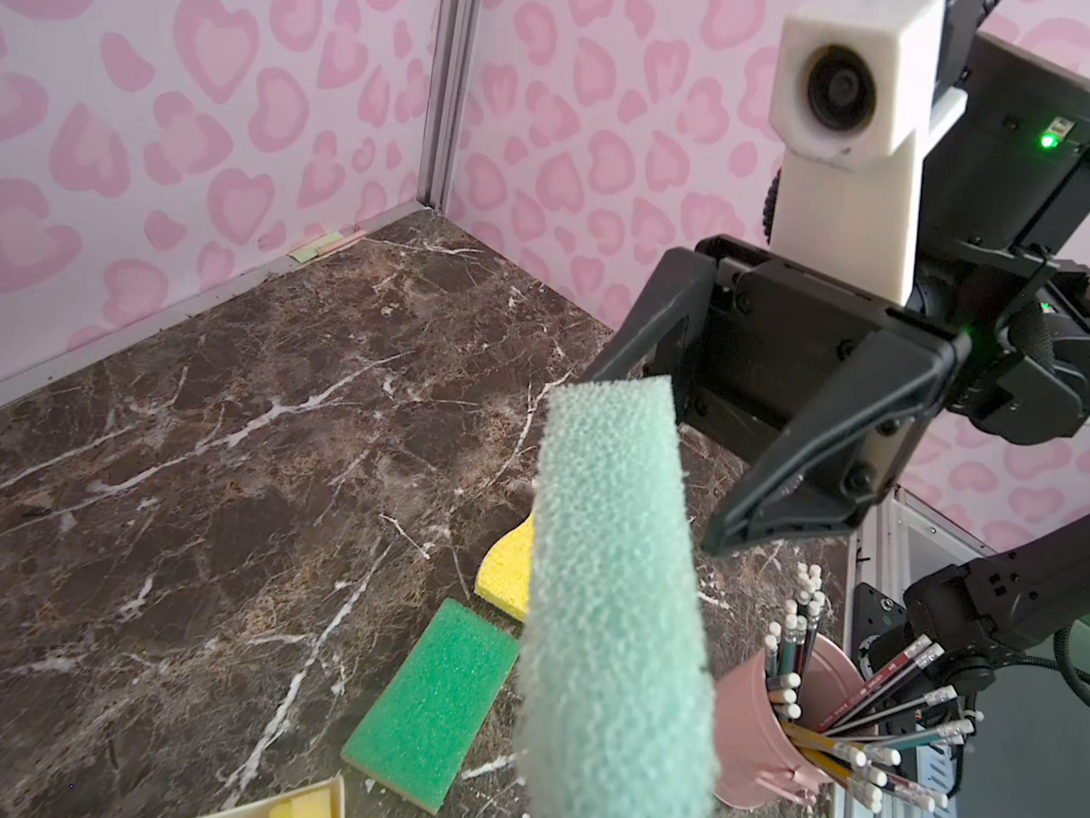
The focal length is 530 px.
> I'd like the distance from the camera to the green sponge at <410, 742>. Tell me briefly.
The camera sees the green sponge at <410, 742> at a depth of 33.4 centimeters.
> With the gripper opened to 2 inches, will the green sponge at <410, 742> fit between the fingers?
no
